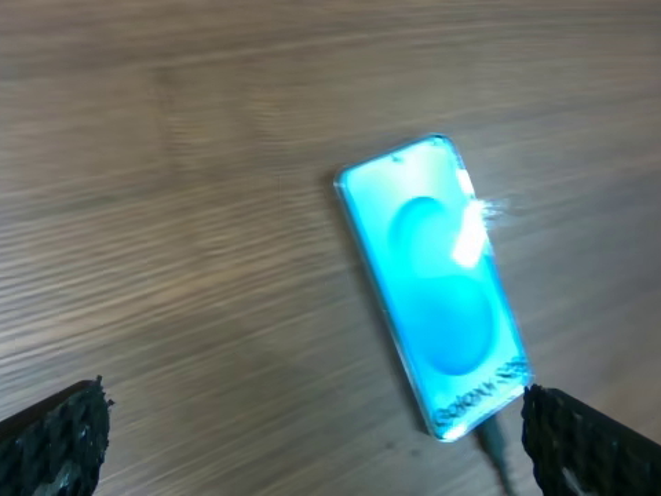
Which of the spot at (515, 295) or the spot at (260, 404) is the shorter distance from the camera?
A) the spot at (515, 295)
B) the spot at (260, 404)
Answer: B) the spot at (260, 404)
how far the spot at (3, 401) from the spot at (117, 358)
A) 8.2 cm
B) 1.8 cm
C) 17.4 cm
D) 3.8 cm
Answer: D) 3.8 cm
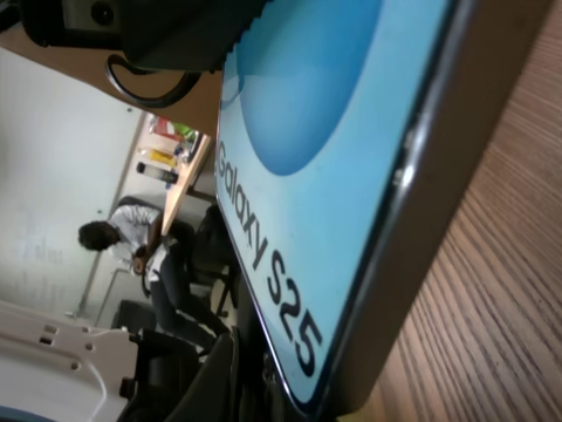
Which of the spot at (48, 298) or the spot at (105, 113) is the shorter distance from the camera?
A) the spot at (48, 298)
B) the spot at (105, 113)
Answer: B) the spot at (105, 113)
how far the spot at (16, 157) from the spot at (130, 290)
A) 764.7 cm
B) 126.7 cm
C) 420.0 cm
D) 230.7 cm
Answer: B) 126.7 cm
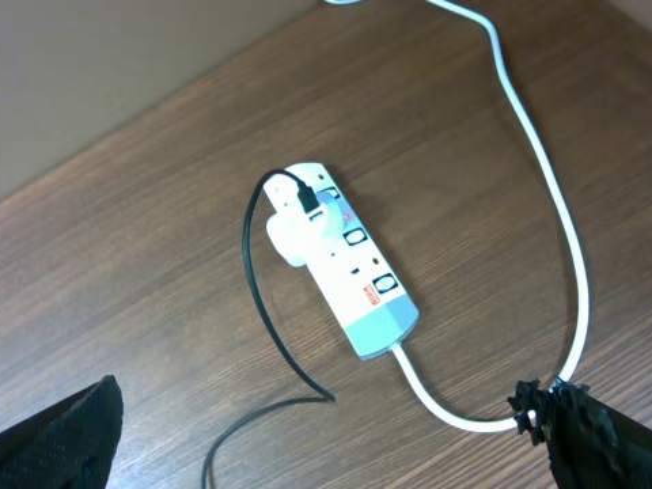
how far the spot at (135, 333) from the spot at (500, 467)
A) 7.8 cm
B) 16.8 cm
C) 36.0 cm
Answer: C) 36.0 cm
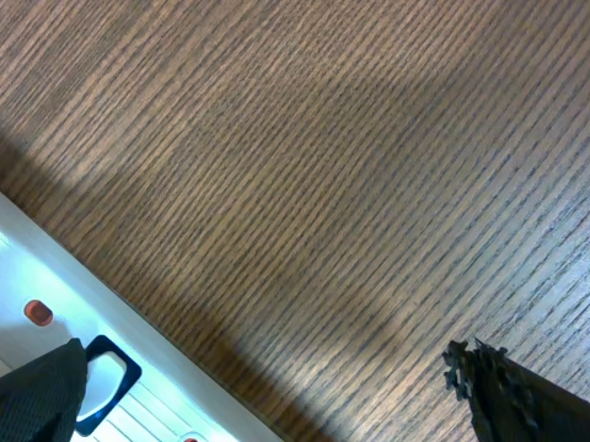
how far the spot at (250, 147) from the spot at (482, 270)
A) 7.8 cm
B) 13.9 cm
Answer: A) 7.8 cm
